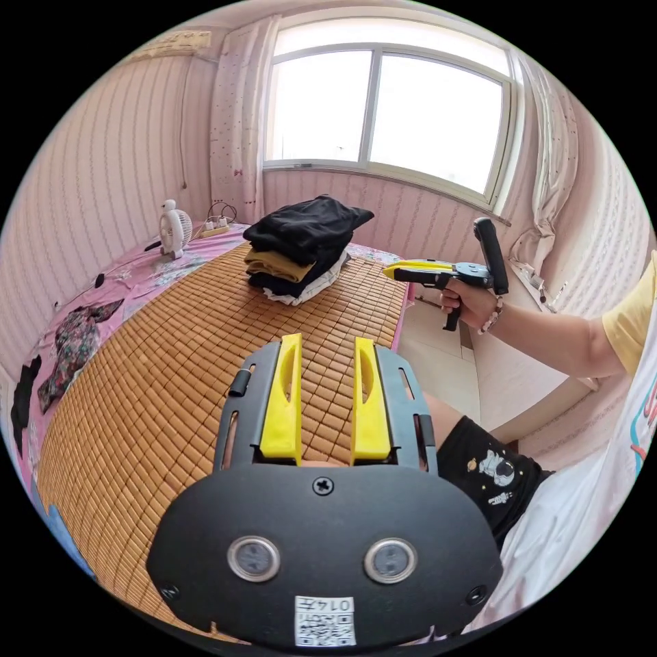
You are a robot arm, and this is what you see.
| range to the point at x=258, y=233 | 41.2 centimetres |
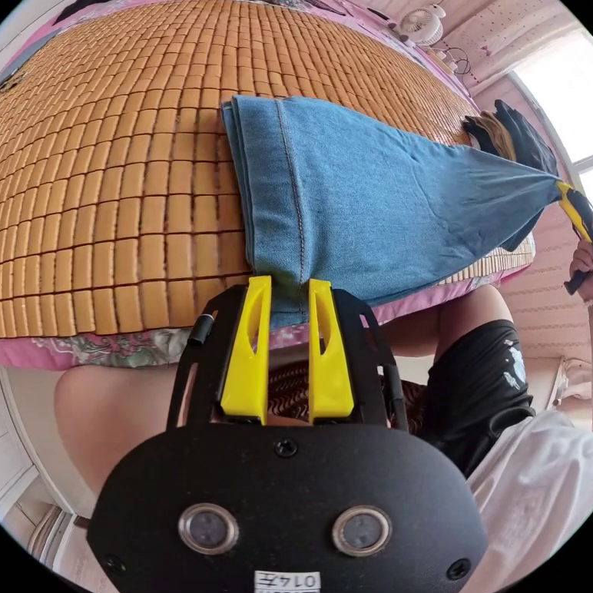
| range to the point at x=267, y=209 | 15.3 centimetres |
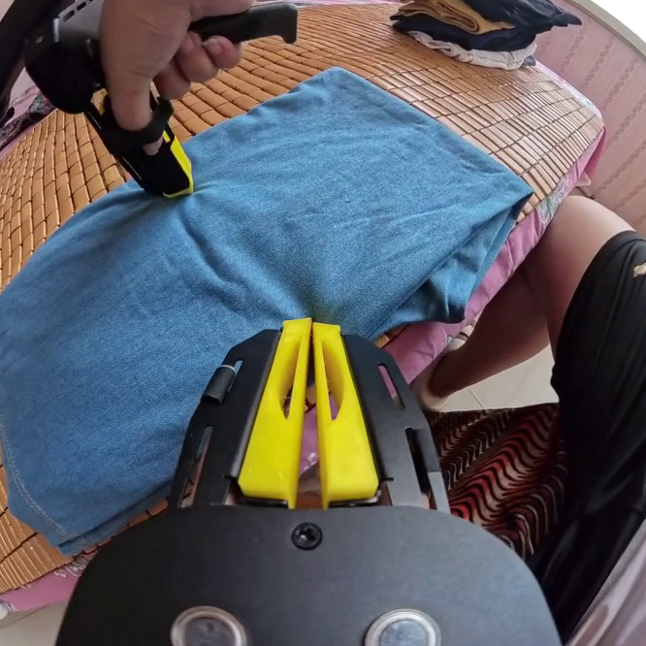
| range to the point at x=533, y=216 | 24.0 centimetres |
